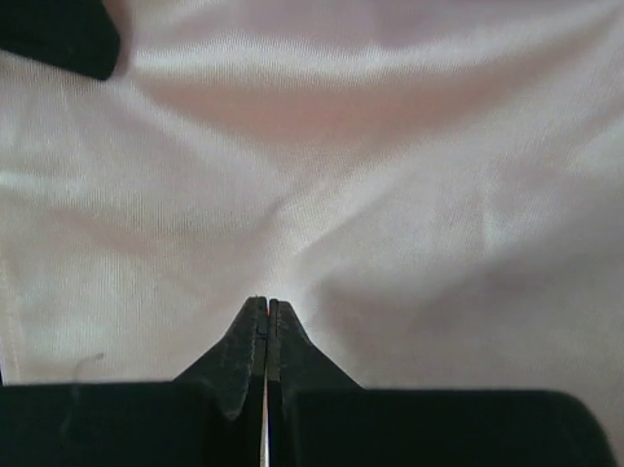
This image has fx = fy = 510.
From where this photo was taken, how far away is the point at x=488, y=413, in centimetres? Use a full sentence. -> Relative to the camera, the point at x=488, y=413 sits at a depth of 3 centimeters.
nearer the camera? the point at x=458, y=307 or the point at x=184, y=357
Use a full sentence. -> Between the point at x=184, y=357 and the point at x=458, y=307, the nearer to the camera turns out to be the point at x=458, y=307.
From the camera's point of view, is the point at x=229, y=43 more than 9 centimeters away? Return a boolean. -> True
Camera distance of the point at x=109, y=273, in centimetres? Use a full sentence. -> From where the picture was taken, the point at x=109, y=273 is about 24 centimeters away.
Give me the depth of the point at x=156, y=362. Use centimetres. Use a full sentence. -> The photo places the point at x=156, y=362 at a depth of 22 centimeters.
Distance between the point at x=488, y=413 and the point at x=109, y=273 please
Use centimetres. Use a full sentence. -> The vector from the point at x=488, y=413 to the point at x=109, y=273 has a length of 23 centimeters.
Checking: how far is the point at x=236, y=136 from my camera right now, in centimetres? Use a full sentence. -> Seen from the camera, the point at x=236, y=136 lies at a depth of 20 centimeters.
